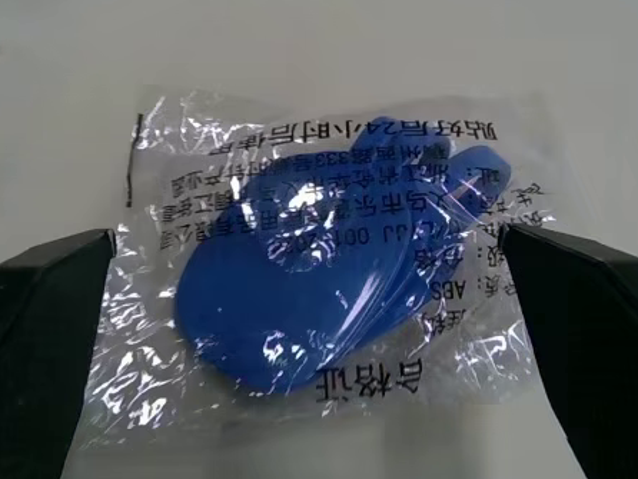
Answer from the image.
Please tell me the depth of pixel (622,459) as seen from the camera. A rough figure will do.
approximately 7 cm
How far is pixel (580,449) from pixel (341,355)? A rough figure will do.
approximately 4 cm
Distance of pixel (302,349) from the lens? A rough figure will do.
approximately 11 cm
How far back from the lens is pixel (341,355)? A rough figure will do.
approximately 11 cm
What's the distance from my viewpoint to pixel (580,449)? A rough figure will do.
approximately 8 cm
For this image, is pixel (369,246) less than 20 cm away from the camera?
yes
